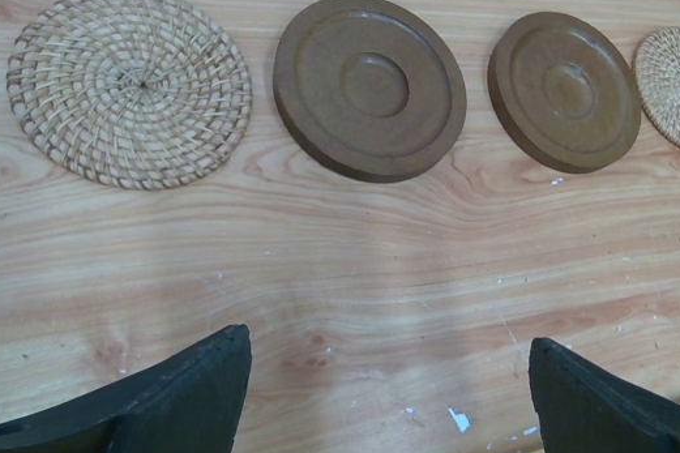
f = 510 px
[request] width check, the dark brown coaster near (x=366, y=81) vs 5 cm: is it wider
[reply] yes
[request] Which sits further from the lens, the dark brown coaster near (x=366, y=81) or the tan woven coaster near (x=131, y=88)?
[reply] the dark brown coaster
